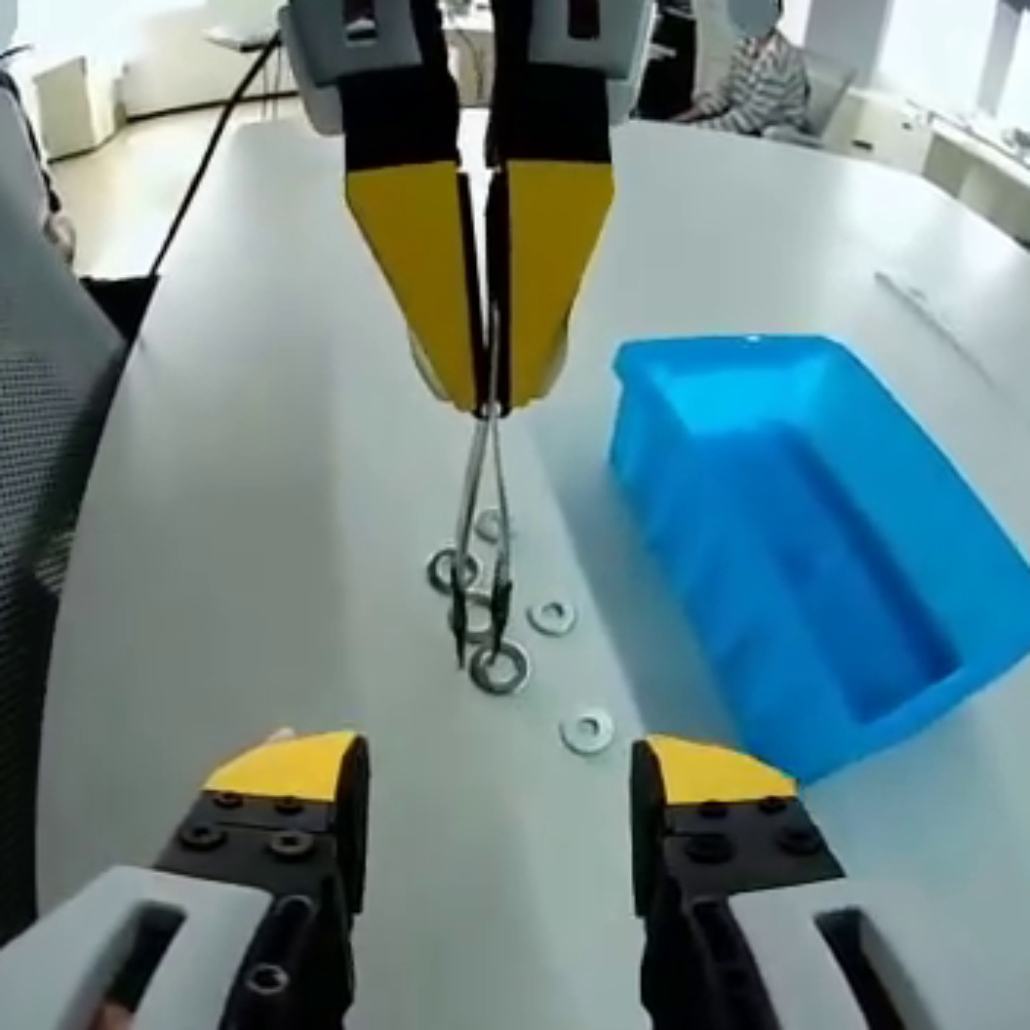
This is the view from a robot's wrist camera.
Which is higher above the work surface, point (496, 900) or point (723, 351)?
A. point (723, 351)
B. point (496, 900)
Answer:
A. point (723, 351)
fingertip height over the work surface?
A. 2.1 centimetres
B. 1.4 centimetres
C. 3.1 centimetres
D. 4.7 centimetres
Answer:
D. 4.7 centimetres
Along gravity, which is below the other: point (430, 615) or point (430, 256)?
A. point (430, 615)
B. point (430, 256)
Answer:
A. point (430, 615)
